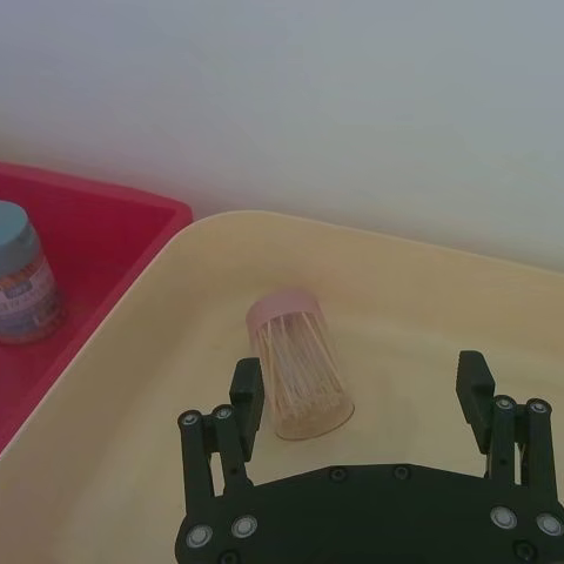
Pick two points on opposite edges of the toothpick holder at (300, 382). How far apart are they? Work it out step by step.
Physical size ≈ 9.2 cm
Edge pixels: (271, 294), (320, 435)
Size in the image = √((320 - 271)² + (435 - 294)²) = 149 px
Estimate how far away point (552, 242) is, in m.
0.311
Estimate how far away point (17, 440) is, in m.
0.180
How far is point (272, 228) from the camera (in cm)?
30.6
